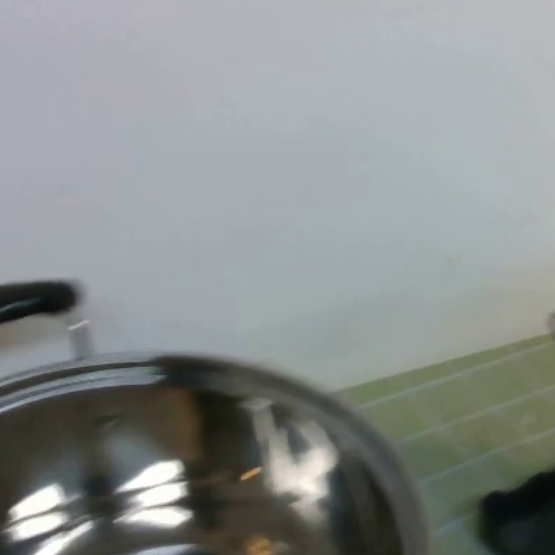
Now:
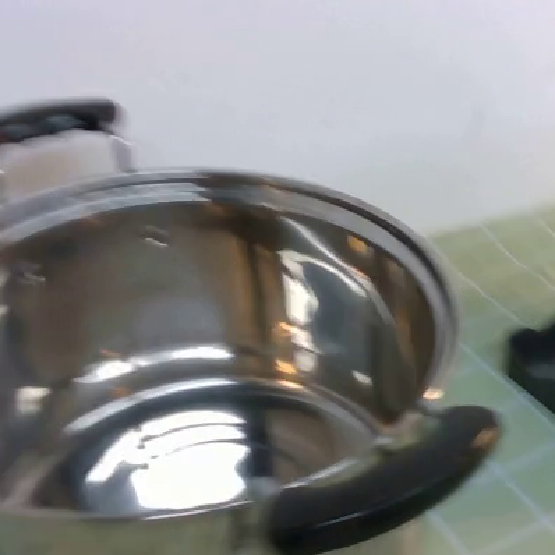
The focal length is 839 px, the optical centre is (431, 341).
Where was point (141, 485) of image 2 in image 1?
out of view
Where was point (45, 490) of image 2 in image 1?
out of view
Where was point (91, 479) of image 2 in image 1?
out of view
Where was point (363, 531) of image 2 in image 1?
out of view
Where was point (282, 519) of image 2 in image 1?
out of view
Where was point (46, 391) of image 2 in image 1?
out of view
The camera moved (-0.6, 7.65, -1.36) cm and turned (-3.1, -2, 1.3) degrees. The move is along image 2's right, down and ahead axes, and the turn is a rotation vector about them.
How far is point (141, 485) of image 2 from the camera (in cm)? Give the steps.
In image 1: out of view, so can't triangulate
Depth ≈ 45.5 cm
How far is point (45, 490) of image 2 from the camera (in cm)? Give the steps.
In image 1: out of view, so can't triangulate
Depth ≈ 43.7 cm
